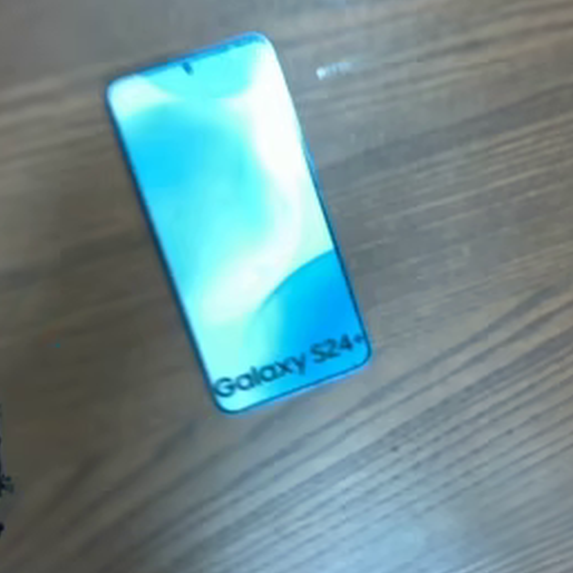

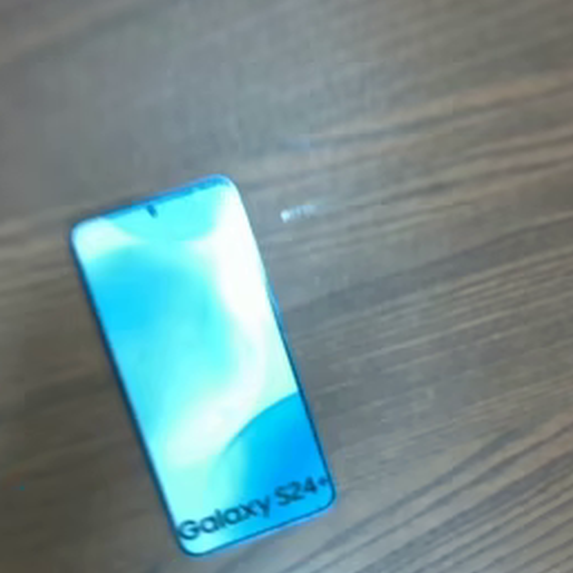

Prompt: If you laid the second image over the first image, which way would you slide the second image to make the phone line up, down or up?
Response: up

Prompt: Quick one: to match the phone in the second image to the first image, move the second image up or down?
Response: up

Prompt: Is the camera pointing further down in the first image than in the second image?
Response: yes

